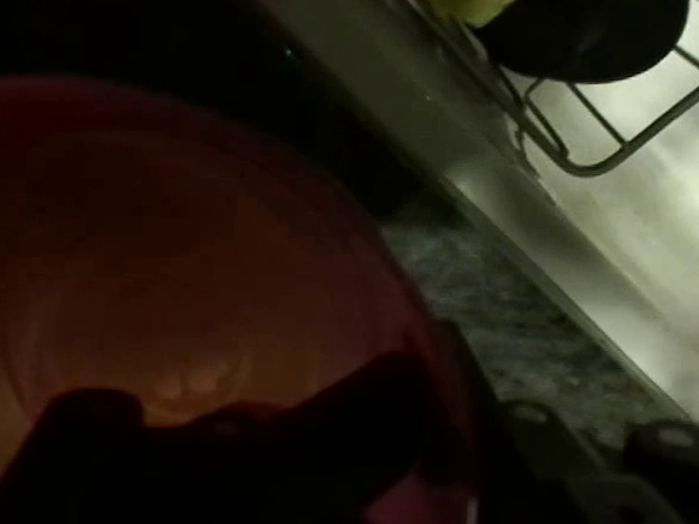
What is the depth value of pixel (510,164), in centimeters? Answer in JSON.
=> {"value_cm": 28}
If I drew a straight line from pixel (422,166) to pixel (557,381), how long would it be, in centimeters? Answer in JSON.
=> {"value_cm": 7}
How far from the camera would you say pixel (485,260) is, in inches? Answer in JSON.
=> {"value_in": 10}
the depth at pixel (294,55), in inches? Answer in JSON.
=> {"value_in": 9}
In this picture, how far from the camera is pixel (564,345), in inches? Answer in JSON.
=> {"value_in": 10}
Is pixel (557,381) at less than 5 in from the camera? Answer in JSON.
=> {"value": false}
